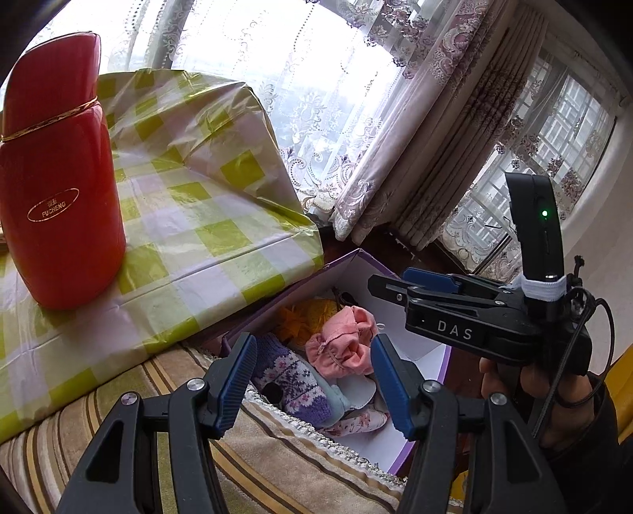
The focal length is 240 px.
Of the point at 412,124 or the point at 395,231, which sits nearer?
the point at 412,124

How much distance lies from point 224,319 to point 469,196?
1.823m

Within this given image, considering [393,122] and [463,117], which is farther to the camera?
[463,117]

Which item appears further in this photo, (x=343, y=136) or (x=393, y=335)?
(x=343, y=136)

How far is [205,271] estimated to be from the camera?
24.3 centimetres

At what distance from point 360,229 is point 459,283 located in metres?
1.151

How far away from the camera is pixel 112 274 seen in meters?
0.180

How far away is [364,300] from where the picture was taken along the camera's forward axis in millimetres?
472

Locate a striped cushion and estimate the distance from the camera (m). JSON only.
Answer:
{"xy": [276, 454], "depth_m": 0.117}

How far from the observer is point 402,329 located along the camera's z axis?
44.3cm

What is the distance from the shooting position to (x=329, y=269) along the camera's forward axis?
381mm

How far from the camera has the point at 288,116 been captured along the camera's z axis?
76.1cm

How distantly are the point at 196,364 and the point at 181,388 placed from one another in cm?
11.8

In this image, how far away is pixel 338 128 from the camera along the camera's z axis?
95.6cm

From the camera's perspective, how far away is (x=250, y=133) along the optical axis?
1.101 ft

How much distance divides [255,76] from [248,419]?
84.5cm

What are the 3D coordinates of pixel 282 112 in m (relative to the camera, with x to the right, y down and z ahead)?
(-0.105, -0.564, 0.721)

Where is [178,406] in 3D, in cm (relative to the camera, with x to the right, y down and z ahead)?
(-4.4, 4.4, 6.3)
